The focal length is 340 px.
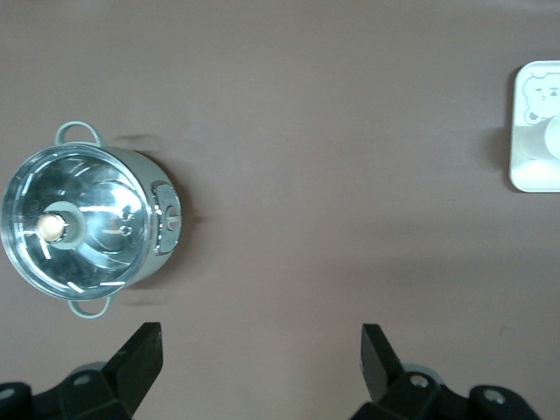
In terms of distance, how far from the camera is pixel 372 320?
633 millimetres

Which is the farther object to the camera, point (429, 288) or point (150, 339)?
point (429, 288)

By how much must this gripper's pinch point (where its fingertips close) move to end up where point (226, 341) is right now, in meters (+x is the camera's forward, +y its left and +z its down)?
(0.492, 0.100, 0.186)

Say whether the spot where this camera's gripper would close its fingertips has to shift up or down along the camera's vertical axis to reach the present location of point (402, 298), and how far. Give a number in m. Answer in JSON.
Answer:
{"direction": "down", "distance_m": 0.095}

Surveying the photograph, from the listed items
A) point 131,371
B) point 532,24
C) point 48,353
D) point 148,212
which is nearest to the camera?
point 131,371

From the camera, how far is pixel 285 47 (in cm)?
60.3

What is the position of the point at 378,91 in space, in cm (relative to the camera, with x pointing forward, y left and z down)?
(59.9, -16.9, -21.7)

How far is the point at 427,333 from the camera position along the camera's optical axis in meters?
0.628

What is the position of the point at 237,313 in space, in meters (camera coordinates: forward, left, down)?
(0.650, 0.087, 0.192)

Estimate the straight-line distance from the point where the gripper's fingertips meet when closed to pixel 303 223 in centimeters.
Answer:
46.7

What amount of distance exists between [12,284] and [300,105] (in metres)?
0.672

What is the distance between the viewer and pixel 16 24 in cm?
63.3

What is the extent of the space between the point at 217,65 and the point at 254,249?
0.345 metres

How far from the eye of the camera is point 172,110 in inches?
24.67

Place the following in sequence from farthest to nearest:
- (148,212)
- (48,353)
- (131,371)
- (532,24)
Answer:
1. (48,353)
2. (532,24)
3. (148,212)
4. (131,371)

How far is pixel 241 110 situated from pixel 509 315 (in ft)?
2.023

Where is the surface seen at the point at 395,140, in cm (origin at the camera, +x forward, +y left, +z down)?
(60.4, -20.0, -13.1)

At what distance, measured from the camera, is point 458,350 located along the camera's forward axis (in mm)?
627

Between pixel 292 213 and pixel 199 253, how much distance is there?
7.56 inches

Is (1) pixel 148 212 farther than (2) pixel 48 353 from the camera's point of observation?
No

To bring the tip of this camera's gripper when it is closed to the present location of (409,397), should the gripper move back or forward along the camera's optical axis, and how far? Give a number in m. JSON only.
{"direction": "back", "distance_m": 0.065}

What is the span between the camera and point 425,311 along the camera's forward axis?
62.5 cm

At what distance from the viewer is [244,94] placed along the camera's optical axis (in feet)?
2.018

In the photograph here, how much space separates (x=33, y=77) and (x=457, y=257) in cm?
86.1

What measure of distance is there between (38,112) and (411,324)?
2.669 feet

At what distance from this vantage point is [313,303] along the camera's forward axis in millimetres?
638

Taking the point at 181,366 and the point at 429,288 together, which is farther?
the point at 181,366
